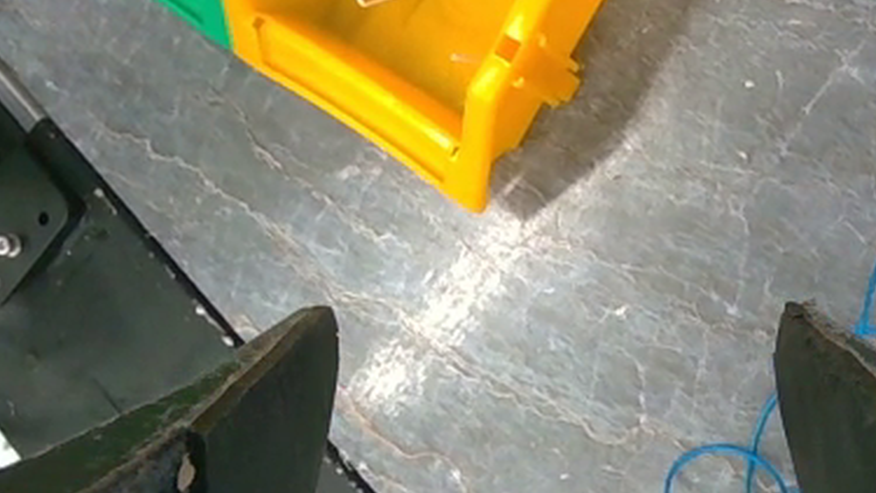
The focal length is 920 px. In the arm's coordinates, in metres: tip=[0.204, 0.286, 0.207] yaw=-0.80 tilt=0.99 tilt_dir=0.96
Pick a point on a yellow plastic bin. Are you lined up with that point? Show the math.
Yellow plastic bin: at (442, 71)
Where the gripper would land if lowered straight down: (702, 310)
Gap right in the image ≈ -0.099 m
Gap up in the image ≈ 0.095 m
Image right, in the arm's axes = (cos(yaw), sin(yaw)) = (cos(-0.80), sin(-0.80)) = (0.697, -0.717)
Image up, in the arm's axes = (-sin(yaw), cos(yaw)) = (0.717, 0.697)
Move = gap right × image right + gap up × image up = -0.099 × (0.697, -0.717) + 0.095 × (0.717, 0.697) = (-0.001, 0.137) m
Goal = tip + move = (0.204, 0.286) + (-0.001, 0.137) = (0.203, 0.423) m
Length of the move = √((-0.001)² + 0.137²) = 0.137 m
Lined up (within 0.02 m)? 0.137 ≥ 0.02, so no
